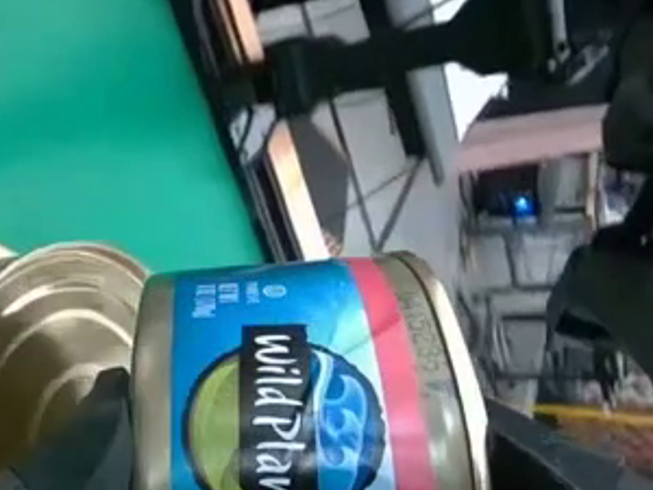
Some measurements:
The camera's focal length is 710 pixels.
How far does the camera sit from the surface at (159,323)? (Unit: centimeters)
9.4 cm
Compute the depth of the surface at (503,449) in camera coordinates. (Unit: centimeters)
8.5 cm
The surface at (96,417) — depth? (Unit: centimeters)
8.5 cm
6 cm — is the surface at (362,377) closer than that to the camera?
no
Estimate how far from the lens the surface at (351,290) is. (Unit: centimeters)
9.9 cm
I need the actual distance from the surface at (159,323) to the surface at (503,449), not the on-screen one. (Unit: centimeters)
4.6 cm
